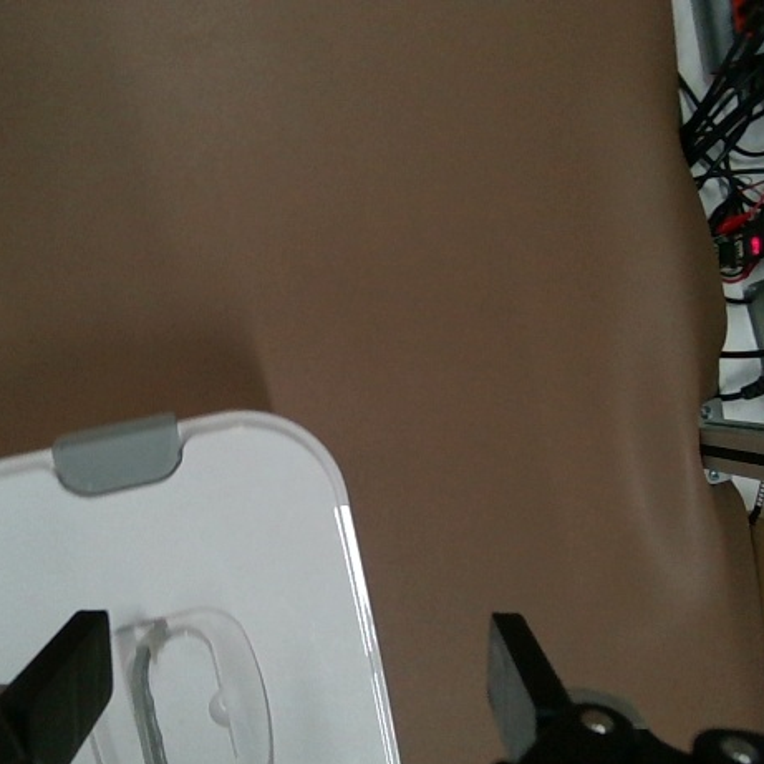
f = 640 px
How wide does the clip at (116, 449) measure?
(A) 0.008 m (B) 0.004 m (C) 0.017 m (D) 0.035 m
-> (D) 0.035 m
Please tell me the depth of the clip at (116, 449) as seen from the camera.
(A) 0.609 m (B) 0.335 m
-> (B) 0.335 m
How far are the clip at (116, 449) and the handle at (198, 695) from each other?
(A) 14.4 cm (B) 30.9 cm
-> (A) 14.4 cm
